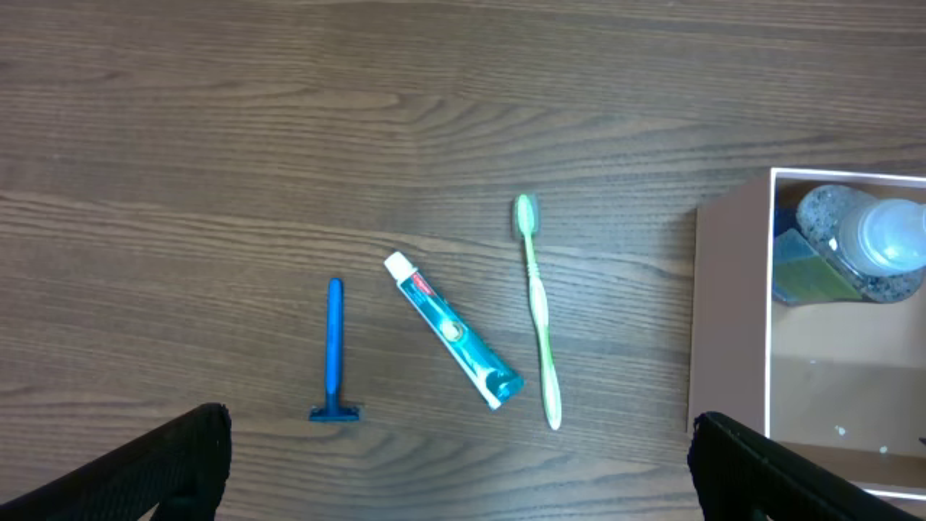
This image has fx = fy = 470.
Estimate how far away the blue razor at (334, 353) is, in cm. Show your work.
True span ≈ 11.3 cm
Endpoints: (334, 278), (334, 421)
Span in the image = 421 - 278 = 143 px
Depth = focal length × true span / span in the image = 470 × 11.3 / 143 = 37.1 cm
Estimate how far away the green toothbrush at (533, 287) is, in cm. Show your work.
True span ≈ 18.1 cm
Endpoints: (523, 194), (549, 423)
Span in the image = √((549 - 523)² + (423 - 194)²) = 230 px
Depth = focal length × true span / span in the image = 470 × 18.1 / 230 = 37.0 cm
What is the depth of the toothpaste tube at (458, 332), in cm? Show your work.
True span ≈ 14.6 cm
Endpoints: (397, 252), (509, 397)
Span in the image = √((509 - 397)² + (397 - 252)²) = 183 px
Depth = focal length × true span / span in the image = 470 × 14.6 / 183 = 37.5 cm
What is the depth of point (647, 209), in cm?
39.0
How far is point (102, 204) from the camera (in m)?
0.411
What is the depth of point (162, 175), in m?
0.412
